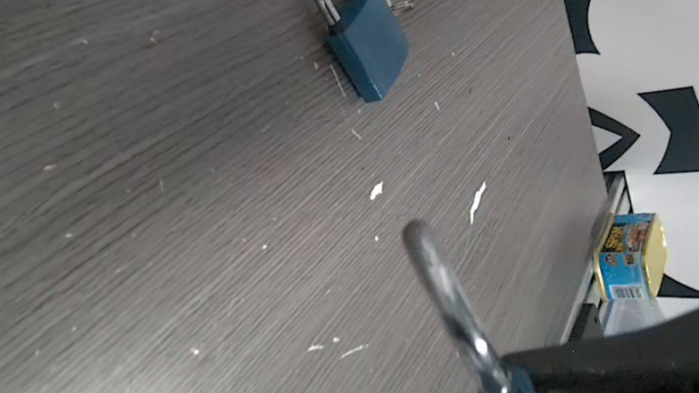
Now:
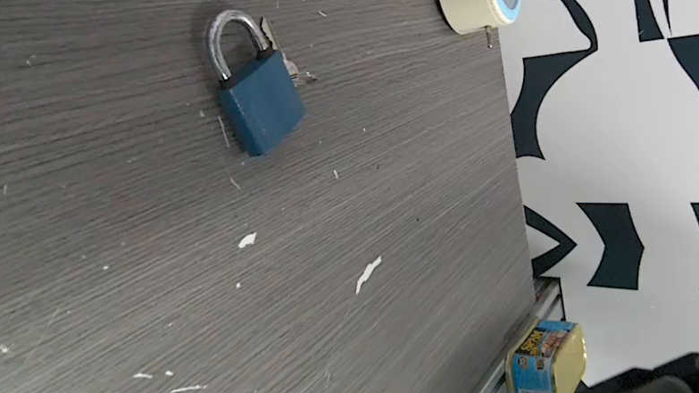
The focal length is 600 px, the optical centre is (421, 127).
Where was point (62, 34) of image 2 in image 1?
[176, 1]
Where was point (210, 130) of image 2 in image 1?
[326, 82]
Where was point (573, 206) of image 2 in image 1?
[635, 98]
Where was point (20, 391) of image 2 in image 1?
[217, 389]
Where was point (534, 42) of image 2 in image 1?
out of view
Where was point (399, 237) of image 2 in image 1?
[497, 158]
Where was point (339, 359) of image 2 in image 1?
[468, 292]
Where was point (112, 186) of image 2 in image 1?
[254, 160]
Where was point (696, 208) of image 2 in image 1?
out of view
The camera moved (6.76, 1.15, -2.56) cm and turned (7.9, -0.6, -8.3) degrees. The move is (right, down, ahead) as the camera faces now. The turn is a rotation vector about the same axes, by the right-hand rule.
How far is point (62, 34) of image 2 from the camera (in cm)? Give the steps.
Match in image 1: (176, 1)
Lens distortion: small, but non-square pixels can throw off triangulation
Depth by eye ~ 24.8 cm
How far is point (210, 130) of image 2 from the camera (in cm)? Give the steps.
Match in image 1: (326, 82)
Lens distortion: small
Without the rotation = (326, 82) rotated by (-7.9, 0.6, 8.3) degrees = (334, 152)
Disparity in x = 334 - 210 = 124 px
Pixels from centre = 334 - 421 = -87 px
Depth = (focal length * move right - pixels from centre * move ahead) / disparity = (600 * 6.76 - (-87) * (-2.56)) / 124 = (4056 - 222.72) / 124 = 3833.28 / 124 = 30.9 cm
